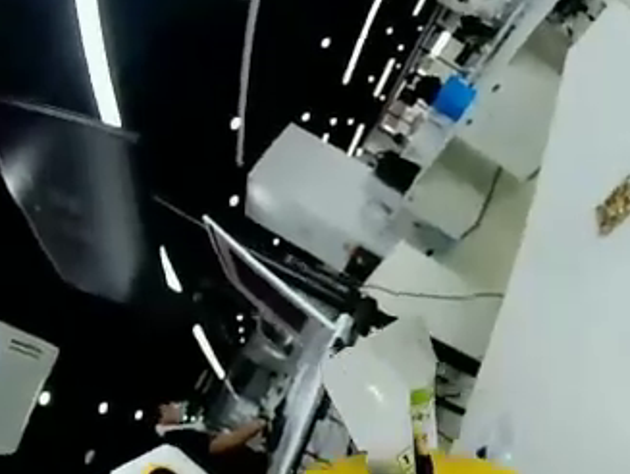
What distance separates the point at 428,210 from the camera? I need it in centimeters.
Around 379.7 cm.
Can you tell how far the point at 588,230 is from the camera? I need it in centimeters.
The point at 588,230 sits about 39.6 cm away.
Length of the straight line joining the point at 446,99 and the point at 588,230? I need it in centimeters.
284.4 cm or so.
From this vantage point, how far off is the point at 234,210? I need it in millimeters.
About 5351 mm from the camera.
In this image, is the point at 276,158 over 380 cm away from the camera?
Yes
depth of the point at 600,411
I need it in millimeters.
About 233 mm from the camera.
